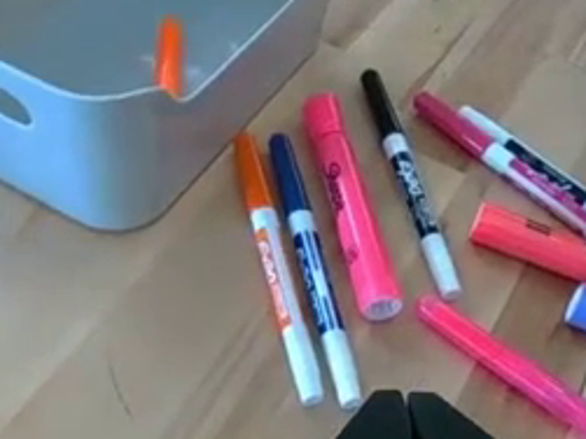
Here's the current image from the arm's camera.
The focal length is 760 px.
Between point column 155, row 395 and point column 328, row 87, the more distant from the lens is point column 328, row 87.
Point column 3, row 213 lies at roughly 325 millimetres from the camera.
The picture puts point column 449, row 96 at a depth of 402 millimetres.
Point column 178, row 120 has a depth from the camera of 296 millimetres.
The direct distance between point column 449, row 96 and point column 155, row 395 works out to 223 millimetres.
